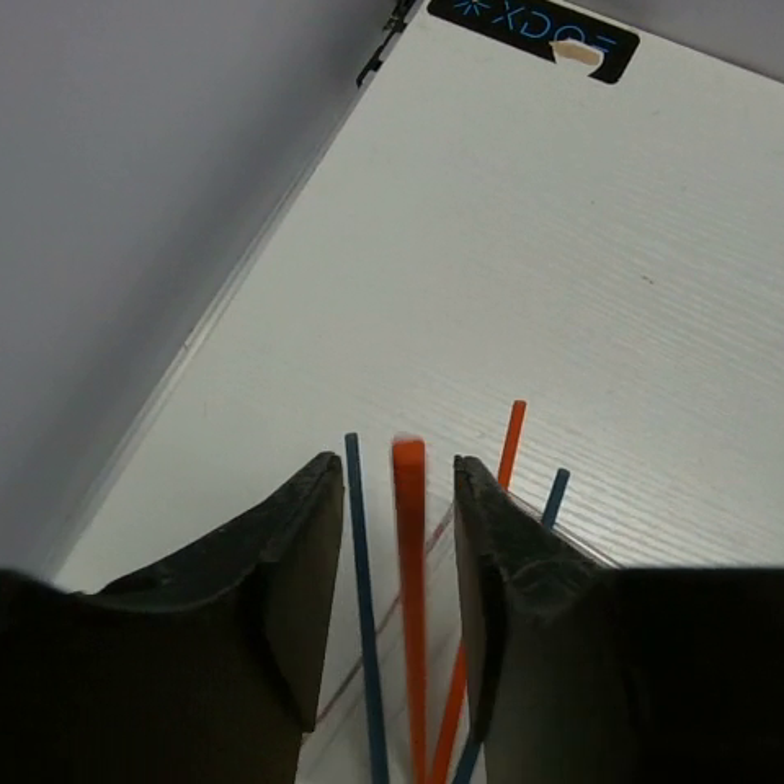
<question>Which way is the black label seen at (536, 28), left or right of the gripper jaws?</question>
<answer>That's right.</answer>
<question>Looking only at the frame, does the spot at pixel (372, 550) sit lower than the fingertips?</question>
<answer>Yes.</answer>
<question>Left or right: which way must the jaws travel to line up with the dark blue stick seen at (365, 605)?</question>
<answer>My answer: left.</answer>
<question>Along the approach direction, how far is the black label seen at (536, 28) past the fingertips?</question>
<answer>282 mm.</answer>
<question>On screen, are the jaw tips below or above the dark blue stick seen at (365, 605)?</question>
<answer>In the frame, the jaw tips are above the dark blue stick seen at (365, 605).</answer>
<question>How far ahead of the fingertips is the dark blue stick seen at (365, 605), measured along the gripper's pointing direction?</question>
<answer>The dark blue stick seen at (365, 605): 21 mm.</answer>
